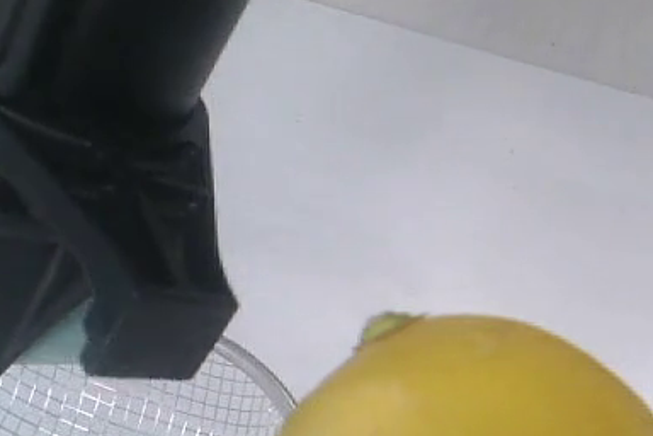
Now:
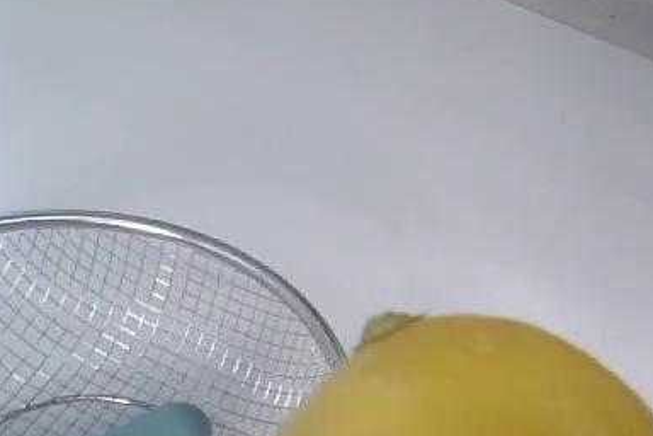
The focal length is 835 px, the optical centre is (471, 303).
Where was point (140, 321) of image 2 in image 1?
[96, 401]
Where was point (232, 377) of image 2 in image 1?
out of view
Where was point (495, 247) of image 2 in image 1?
[454, 285]
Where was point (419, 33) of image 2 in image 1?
[361, 81]
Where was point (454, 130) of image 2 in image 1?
[404, 173]
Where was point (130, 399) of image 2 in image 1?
out of view
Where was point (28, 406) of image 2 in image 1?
out of view
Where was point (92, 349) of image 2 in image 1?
out of view
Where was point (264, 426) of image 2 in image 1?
out of view
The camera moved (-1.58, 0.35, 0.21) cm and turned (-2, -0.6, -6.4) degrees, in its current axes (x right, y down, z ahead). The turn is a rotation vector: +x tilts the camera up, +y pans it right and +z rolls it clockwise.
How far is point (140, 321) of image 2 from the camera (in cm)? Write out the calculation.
In image 1: (96, 401)
Lens distortion: small
Without the rotation = (96, 401) rotated by (2, 0.6, 6.4) degrees = (101, 330)
Disparity in x = 101 - 140 = -39 px
Pixels from centre = 101 - 471 = -370 px
Depth = (focal length * move right - pixels from centre * move ahead) / disparity = (835 * (-1.58) - (-370) * 0.21) / (-39) = (-1319.3 - (-77.7)) / (-39) = -1241.6 / (-39) = 31.8 cm
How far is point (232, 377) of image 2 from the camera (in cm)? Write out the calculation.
In image 1: out of view, so can't triangulate
Depth by eye: about 32.1 cm
